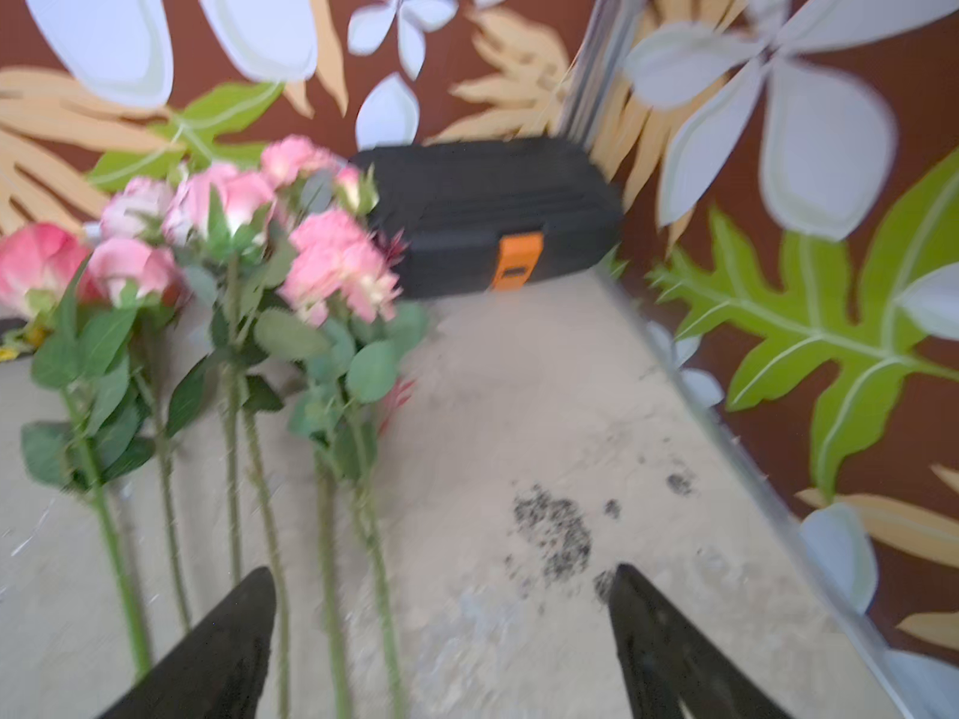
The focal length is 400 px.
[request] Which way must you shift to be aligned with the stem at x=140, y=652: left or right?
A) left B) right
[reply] A) left
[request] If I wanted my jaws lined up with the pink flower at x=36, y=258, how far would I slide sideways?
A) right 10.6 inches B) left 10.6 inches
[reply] B) left 10.6 inches
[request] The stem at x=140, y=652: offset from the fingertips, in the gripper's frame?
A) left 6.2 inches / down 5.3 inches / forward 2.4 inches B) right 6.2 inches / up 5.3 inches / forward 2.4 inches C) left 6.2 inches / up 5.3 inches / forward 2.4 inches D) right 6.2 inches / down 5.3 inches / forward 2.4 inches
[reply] A) left 6.2 inches / down 5.3 inches / forward 2.4 inches
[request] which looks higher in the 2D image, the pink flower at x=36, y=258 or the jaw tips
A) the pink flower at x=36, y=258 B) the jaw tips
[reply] A) the pink flower at x=36, y=258
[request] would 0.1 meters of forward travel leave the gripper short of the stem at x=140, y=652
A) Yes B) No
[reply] B) No
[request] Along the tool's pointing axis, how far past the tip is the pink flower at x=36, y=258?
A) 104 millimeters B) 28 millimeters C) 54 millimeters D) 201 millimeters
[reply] D) 201 millimeters
